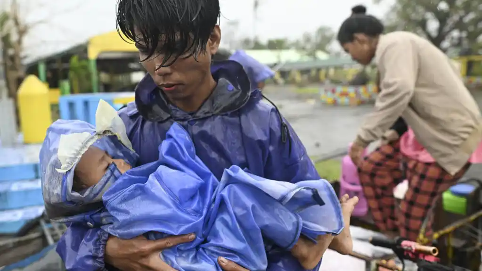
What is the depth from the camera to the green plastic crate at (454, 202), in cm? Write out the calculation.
Edges: (449, 190), (449, 212)
Physical span across the view ≈ 13.6 cm
Span in pixels = 212 − 190 = 22 px
Focal length ≈ 380 px
Distance from the camera = focal length × physical span / span in pixels = 380 × 13.6 / 22 = 234.9 cm
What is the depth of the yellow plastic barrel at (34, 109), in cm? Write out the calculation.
Edges: (31, 74), (38, 143)
Physical span across the view ≈ 37.3 cm
Span in pixels = √((38 − 31)² + (143 − 74)²) = 69 px
Distance from the camera = focal length × physical span / span in pixels = 380 × 37.3 / 69 = 205.4 cm
